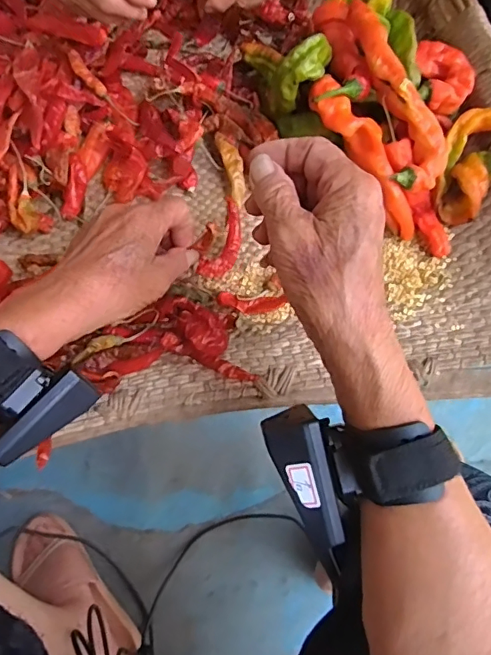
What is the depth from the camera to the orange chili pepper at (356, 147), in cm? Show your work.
Opposite edges: (315, 81), (414, 234)
Real span across the view ~ 15.3 cm
Span in the image = sqrt((414 - 315)**2 + (234 - 81)**2) = 182 px
Focal length ~ 490 px
Depth = focal length * real span / span in the image = 490 * 15.3 / 182 = 41.2 cm
